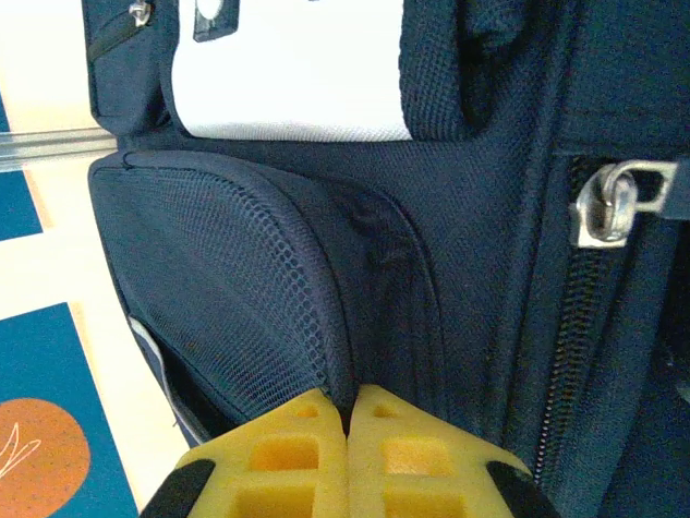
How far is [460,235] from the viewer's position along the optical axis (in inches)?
3.84

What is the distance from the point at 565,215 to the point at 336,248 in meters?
0.047

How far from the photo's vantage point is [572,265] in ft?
0.280

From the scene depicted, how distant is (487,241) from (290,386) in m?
0.057

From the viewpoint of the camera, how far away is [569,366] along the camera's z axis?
91mm

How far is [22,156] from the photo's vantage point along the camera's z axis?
61.8cm

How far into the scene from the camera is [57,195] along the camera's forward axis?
2.104ft

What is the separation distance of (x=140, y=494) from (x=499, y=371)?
0.697m

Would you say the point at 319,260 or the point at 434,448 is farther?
the point at 319,260

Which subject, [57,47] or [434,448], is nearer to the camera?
[434,448]

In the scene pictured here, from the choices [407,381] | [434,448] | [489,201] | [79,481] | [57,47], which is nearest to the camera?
[434,448]

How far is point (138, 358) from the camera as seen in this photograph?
654 millimetres

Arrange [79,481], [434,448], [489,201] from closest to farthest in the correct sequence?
1. [434,448]
2. [489,201]
3. [79,481]

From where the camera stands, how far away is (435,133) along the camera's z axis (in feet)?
0.293

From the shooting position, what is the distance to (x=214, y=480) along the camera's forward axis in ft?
0.192

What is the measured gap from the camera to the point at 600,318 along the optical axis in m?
0.087

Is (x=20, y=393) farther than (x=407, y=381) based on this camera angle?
Yes

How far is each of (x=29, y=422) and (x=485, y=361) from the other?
68.5 centimetres

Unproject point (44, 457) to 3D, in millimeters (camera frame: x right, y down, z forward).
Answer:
(-407, 268, 570)

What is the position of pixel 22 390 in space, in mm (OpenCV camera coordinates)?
(-439, 179, 572)

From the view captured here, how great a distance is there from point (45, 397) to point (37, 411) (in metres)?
0.019

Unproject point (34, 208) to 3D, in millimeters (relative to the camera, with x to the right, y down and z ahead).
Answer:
(-460, -74, 622)

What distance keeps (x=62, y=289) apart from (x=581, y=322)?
706mm
